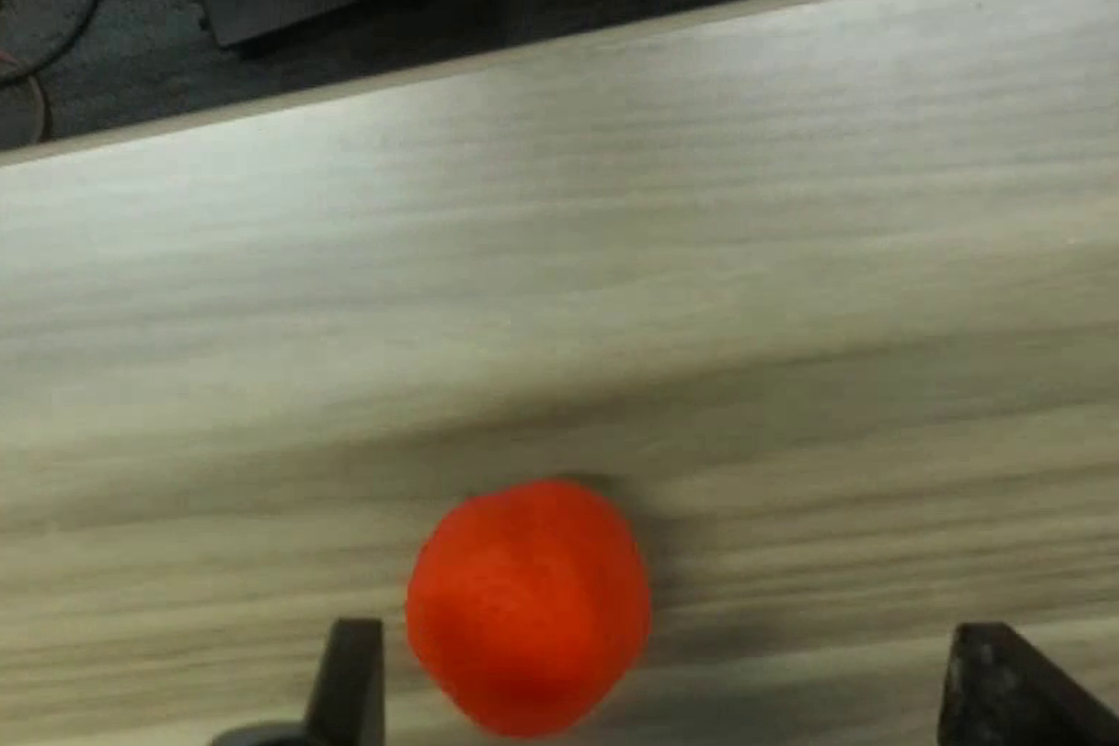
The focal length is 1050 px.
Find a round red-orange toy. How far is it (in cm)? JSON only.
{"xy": [531, 577], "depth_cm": 17.2}
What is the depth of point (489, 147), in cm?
19.4
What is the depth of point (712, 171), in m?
0.19
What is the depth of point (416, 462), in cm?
21.0
